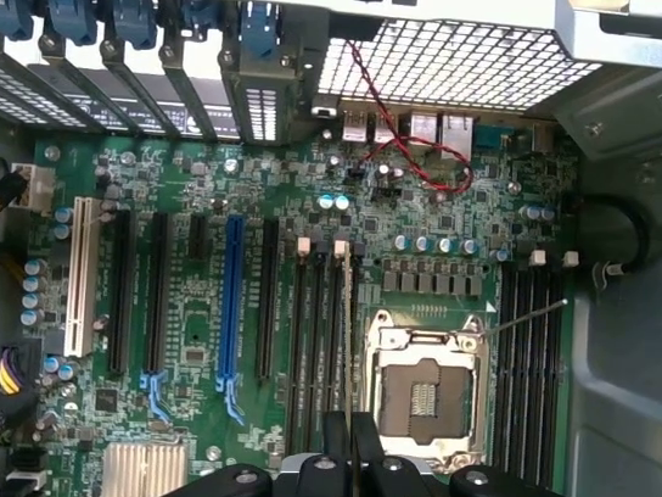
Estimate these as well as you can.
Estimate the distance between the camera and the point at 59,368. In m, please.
roughly 0.257 metres
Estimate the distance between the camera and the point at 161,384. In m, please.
roughly 0.264 metres
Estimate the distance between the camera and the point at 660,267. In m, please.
roughly 0.240 metres
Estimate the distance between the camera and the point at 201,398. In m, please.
roughly 0.271 metres
